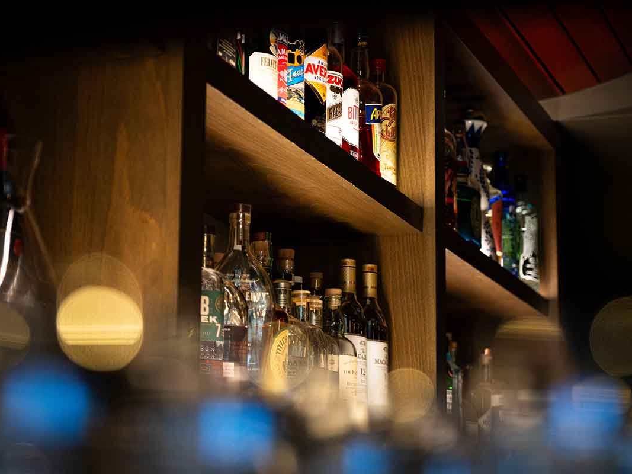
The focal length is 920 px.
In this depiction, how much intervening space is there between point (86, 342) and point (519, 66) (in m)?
1.96

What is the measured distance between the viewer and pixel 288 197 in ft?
4.81

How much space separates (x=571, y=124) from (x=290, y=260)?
1562 mm

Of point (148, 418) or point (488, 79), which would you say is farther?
point (488, 79)

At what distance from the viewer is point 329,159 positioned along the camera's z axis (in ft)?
4.25

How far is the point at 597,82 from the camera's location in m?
2.71

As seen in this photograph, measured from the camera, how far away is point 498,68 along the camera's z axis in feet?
7.27

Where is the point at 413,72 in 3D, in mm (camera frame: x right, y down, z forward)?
(188, -316, 1777)

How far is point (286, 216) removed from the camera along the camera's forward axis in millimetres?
1599

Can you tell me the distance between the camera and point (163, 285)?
841 mm

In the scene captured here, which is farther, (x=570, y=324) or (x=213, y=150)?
(x=570, y=324)

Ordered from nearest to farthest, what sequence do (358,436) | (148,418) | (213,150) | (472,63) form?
1. (148,418)
2. (213,150)
3. (358,436)
4. (472,63)

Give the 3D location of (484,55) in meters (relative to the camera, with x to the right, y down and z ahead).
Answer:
(0.39, -0.42, 2.12)

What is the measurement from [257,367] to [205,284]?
0.51ft

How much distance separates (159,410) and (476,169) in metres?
1.69

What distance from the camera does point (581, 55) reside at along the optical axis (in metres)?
2.52

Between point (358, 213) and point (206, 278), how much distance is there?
0.42 meters

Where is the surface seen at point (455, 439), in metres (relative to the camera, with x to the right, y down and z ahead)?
(0.28, 0.40, 1.83)

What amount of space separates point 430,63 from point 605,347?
1484 mm

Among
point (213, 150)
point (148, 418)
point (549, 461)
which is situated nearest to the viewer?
point (148, 418)

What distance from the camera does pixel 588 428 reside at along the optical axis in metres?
2.88

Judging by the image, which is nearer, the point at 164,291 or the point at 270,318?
the point at 164,291

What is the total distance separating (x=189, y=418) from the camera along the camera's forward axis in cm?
85
